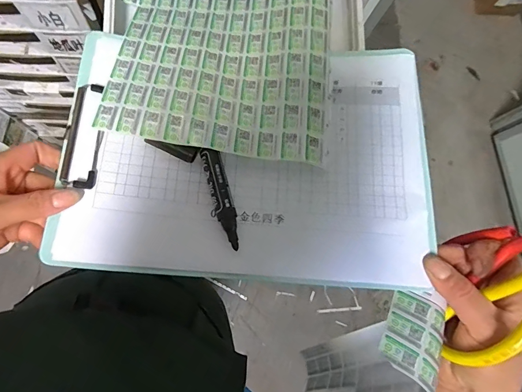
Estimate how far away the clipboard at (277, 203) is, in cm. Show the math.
Edge pixels: (61, 151), (429, 176)
Actual size ≈ 31.8 cm
Size in pixels = √((429 − 61)² + (176 − 151)²) = 369 px
Focal length ≈ 350 px
Depth = focal length × actual size / size in pixels = 350 × 31.8 / 369 = 30.2 cm
